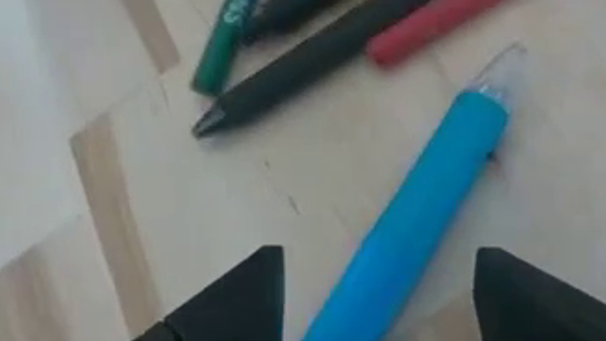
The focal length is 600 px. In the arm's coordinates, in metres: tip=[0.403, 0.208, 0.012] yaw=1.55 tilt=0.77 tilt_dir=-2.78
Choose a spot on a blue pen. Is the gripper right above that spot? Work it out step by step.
Blue pen: at (369, 295)
Going straight down, the gripper lands at: (407, 284)
Offset right in the image ~ -0.008 m
Offset up in the image ~ -0.002 m
Image right, in the arm's axes = (cos(yaw), sin(yaw)) = (cos(1.55), sin(1.55)) = (0.021, 1.000)
Image up, in the arm's axes = (-sin(yaw), cos(yaw)) = (-1.000, 0.021)
Move = offset right * image right + offset up * image up = -0.008 * (0.021, 1.000) + (-0.002) * (-1.000, 0.021) = (0.002, -0.008) m
Goal = tip + move = (0.403, 0.208) + (0.002, -0.008) = (0.405, 0.200) m
Length of the move = sqrt(0.002**2 + (-0.008)**2) = 0.008 m
Lined up (within 0.02 m)? 0.008 < 0.02, so yes
